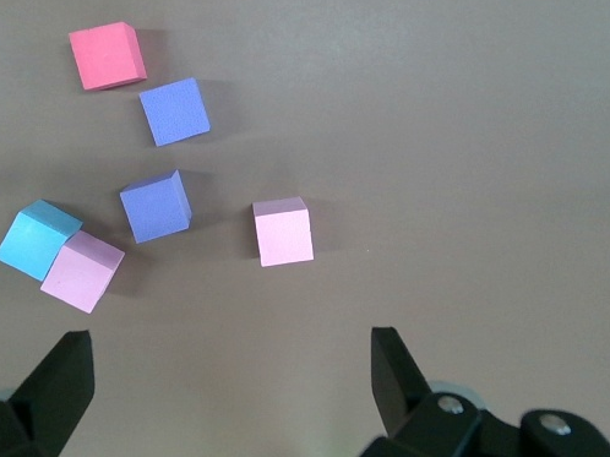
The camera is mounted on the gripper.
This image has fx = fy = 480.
If I want a cropped picture showing the purple block located at (281, 218) without the pink cube located at (107, 52), should I cut from the right or left side? left
From the camera's view, which side of the light blue block located at (42, 227), left or right, is farther from the gripper? left
If the items were listed from top to bottom as they appear in the image, would the pink cube located at (107, 52) come before the purple block located at (281, 218)? yes
To hide the pink cube located at (107, 52), which half of the photo should you cover, the right or left? left
A tray lid slides in from the camera's right side. Which is hidden first: the light blue block located at (42, 227) or the purple block located at (281, 218)? the purple block
